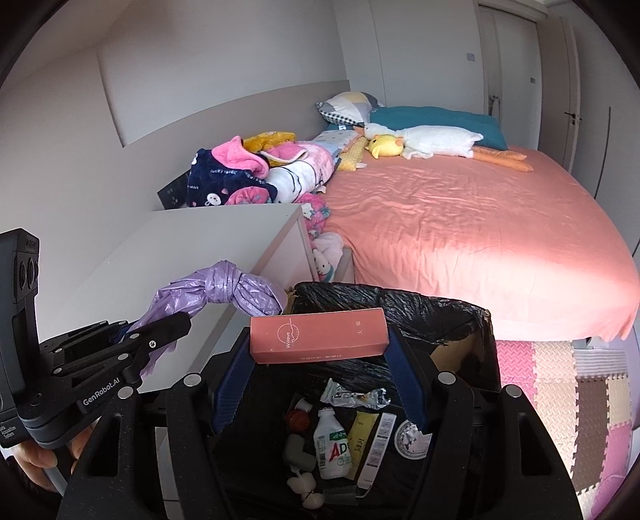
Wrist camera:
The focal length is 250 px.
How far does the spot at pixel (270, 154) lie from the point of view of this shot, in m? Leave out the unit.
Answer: 0.778
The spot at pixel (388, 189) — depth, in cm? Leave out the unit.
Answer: 97.7
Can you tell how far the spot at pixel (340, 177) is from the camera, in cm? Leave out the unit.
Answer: 111.1
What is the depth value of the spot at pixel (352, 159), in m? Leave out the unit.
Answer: 1.211
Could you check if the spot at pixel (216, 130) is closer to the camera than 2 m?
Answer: Yes
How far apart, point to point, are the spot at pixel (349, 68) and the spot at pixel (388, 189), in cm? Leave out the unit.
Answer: 208.3
